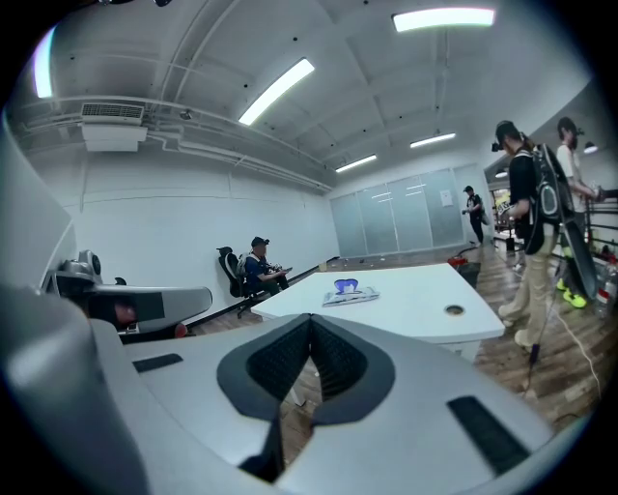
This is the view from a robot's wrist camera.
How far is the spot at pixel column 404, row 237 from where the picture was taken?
13.1 feet

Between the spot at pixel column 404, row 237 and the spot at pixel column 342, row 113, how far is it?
12.3 feet

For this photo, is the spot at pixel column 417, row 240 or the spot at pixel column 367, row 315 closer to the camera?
the spot at pixel column 367, row 315

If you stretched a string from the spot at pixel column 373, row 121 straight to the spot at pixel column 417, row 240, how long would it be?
11.5 feet

